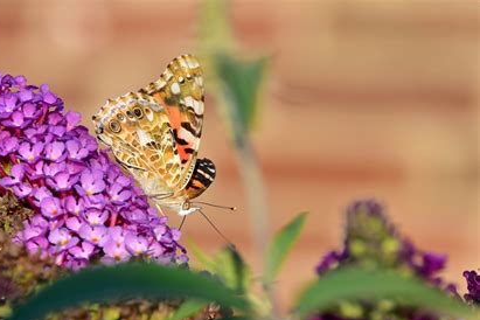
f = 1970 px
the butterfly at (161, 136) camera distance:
40 cm
